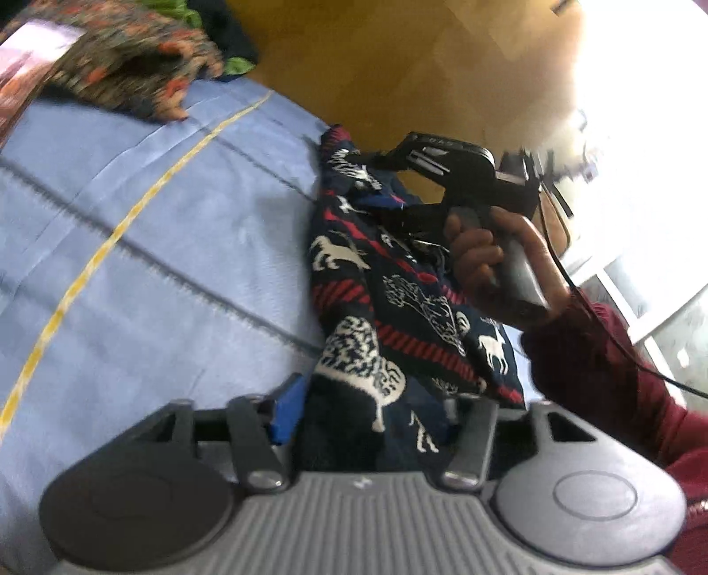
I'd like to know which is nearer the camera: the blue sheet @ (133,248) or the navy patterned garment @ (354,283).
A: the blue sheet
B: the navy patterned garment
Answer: A
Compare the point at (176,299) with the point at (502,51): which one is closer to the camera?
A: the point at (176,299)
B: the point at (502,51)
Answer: A
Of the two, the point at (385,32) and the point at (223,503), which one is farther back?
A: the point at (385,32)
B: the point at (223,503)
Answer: A
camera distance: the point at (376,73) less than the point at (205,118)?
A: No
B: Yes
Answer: A
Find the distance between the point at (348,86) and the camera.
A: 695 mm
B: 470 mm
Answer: B
